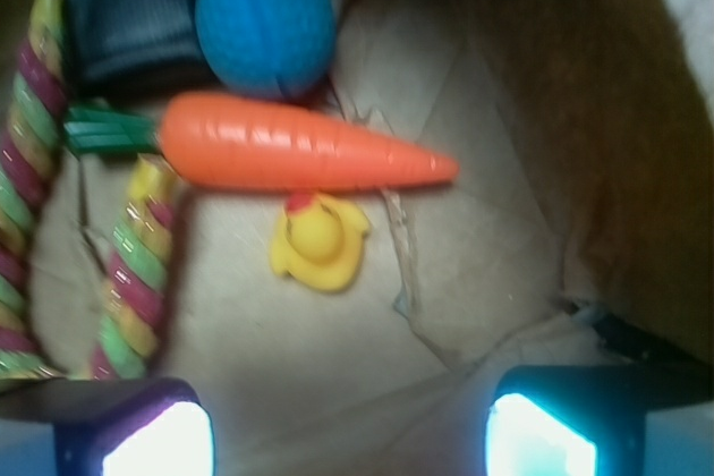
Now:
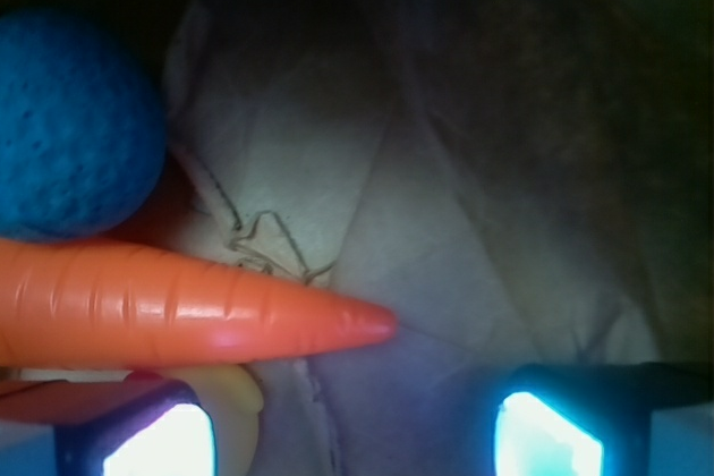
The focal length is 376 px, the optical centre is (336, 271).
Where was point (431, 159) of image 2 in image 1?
[481, 82]
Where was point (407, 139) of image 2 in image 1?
[467, 68]
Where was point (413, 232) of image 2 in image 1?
[467, 128]
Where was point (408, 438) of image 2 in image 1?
[456, 260]
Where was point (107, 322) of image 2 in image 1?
[295, 150]
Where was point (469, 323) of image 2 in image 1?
[499, 189]
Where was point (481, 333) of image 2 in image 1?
[506, 196]
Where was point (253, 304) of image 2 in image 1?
[379, 148]
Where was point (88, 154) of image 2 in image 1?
[315, 43]
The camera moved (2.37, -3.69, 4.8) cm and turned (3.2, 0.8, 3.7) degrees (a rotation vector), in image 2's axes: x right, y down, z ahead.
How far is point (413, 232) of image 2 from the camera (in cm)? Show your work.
In image 1: (467, 128)
Lens distortion: small
Without the rotation = (467, 128) rotated by (-3.2, -0.8, -3.7) degrees = (450, 144)
Parallax in y = 144 - 232 = -88 px
Pixels from centre = 144 - 271 = -127 px
Depth = (focal length × move down - pixels from centre × move ahead) / parallax = (376 × (-3.69) - (-127) × 4.8) / (-88) = (-1387.44 - (-609.6)) / (-88) = -777.84 / (-88) = 8.8 cm
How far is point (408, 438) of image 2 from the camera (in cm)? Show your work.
In image 1: (456, 260)
Lens distortion: small
Without the rotation = (456, 260) rotated by (-3.2, -0.8, -3.7) degrees = (450, 273)
Parallax in y = 273 - 438 = -165 px
Pixels from centre = 273 - 271 = 2 px
Depth = (focal length × move down - pixels from centre × move ahead) / parallax = (376 × (-3.69) - 2 × 4.8) / (-165) = (-1387.44 - 9.6) / (-165) = -1397.04 / (-165) = 8.5 cm
